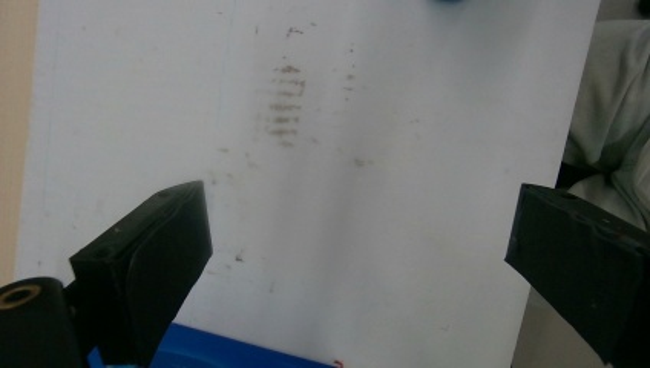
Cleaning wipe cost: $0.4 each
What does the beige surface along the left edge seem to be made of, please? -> Possibly wood or wood laminate
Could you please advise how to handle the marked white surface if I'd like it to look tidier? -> Try wiping the dark marks gently with a soft cloth, taking care not to damage the surface.
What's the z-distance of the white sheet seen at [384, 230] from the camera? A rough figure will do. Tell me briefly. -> Close to 290 mm.
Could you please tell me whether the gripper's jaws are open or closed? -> Open
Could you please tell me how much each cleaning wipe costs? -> Each cleaning wipe costs $0.4.
